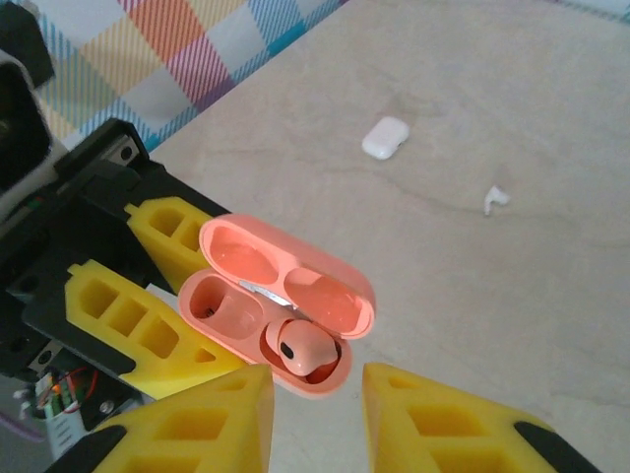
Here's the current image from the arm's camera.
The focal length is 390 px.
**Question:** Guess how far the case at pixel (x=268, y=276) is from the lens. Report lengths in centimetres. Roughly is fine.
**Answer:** 12

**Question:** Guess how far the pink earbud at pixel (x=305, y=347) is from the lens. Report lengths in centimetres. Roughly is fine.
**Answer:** 11

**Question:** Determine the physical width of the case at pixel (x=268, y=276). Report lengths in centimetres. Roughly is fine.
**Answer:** 5

